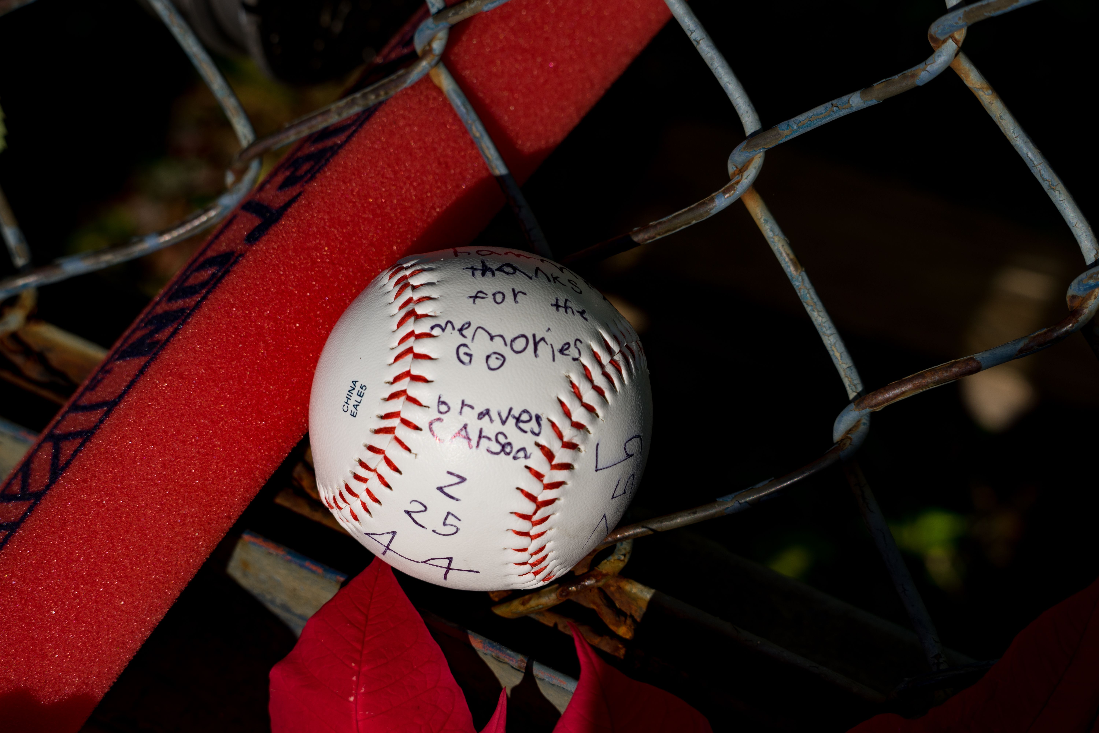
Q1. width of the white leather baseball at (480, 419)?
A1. 7.4 centimeters

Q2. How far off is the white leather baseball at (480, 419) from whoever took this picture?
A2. 17.2 centimeters

